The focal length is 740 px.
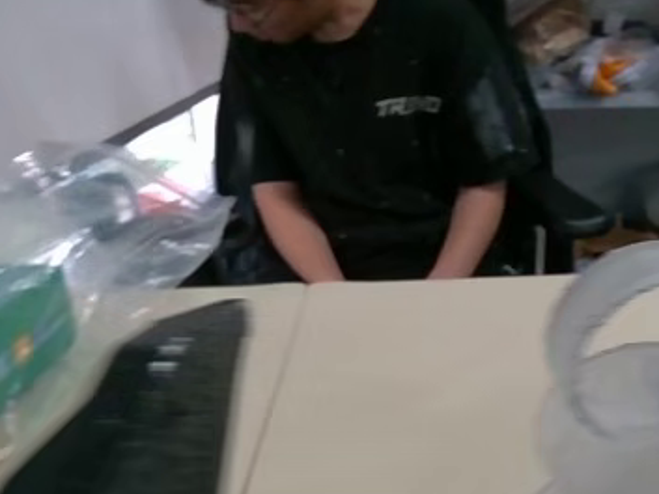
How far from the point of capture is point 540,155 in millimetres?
1109

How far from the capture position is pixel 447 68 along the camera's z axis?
103.0 centimetres

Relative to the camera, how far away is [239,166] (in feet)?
3.74

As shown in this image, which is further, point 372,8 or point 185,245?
point 372,8

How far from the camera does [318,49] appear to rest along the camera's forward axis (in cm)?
103.9

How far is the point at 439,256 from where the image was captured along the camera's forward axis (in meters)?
1.11

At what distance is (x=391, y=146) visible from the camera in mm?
1065

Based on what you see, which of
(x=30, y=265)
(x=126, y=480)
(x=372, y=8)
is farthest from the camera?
(x=372, y=8)

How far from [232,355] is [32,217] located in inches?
21.75

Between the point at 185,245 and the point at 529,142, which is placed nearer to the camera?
the point at 185,245

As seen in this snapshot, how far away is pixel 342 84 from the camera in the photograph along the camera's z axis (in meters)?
1.05

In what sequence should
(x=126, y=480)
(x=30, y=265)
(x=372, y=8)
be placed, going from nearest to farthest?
(x=126, y=480)
(x=30, y=265)
(x=372, y=8)

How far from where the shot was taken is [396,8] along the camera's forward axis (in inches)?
39.71

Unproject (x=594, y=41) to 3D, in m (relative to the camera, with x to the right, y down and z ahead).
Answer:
(0.529, -0.411, 1.447)

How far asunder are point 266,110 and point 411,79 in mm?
221

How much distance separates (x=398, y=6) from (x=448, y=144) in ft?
0.67

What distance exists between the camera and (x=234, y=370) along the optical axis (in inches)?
3.74

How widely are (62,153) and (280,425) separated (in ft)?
1.06

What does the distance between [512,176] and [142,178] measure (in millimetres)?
620

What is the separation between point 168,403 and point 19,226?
561mm

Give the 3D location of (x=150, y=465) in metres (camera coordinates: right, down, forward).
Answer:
(-0.017, 0.021, 0.070)

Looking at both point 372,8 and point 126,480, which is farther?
point 372,8

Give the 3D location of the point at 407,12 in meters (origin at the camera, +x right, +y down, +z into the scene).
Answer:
(0.107, -0.320, 1.010)
